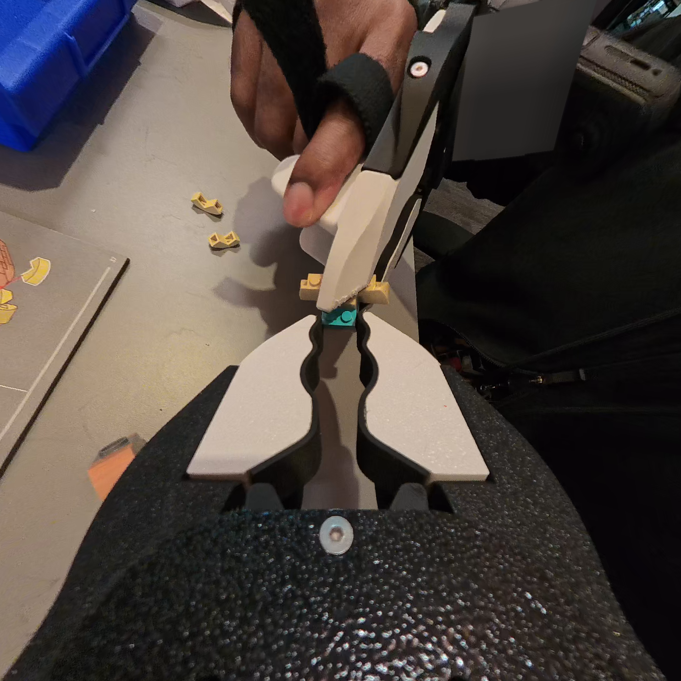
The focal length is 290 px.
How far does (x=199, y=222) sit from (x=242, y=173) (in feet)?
0.22

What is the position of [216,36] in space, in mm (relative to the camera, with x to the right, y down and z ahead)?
(-124, -304, 285)

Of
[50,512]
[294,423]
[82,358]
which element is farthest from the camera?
[82,358]

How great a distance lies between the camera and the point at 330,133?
0.341 ft

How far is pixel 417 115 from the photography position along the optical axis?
0.10 m

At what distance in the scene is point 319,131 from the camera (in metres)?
0.11

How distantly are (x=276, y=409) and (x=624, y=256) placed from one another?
27.0 centimetres

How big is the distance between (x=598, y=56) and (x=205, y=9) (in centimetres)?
36.9

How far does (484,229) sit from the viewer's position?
1.053 ft

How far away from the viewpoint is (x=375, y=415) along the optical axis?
0.08 meters

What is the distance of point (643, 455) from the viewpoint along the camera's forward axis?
0.577 feet

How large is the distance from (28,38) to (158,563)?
0.27 metres

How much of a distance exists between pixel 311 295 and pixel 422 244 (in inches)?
15.63

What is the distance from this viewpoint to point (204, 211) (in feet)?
0.73

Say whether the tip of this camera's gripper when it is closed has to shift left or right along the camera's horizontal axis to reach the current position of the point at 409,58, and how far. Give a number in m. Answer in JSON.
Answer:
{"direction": "right", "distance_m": 0.025}

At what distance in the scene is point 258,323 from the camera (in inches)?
8.48

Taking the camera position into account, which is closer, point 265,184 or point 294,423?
point 294,423

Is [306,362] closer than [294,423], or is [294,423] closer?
[294,423]

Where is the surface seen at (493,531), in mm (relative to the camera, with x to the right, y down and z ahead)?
(28, 36, 53)

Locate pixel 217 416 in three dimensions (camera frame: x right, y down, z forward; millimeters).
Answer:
(-32, 20, 75)

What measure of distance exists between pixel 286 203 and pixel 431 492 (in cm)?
10.9

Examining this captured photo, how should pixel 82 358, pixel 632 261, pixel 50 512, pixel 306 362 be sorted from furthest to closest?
pixel 632 261, pixel 82 358, pixel 50 512, pixel 306 362

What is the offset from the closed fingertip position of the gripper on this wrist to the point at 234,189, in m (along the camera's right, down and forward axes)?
(-0.089, -0.116, 0.098)

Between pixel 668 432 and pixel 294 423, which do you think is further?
pixel 668 432

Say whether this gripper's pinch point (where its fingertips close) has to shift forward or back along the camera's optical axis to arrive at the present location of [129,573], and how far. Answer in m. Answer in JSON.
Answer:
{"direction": "back", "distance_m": 0.098}

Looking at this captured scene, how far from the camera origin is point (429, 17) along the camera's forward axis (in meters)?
0.13

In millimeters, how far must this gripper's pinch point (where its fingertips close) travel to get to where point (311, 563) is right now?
108
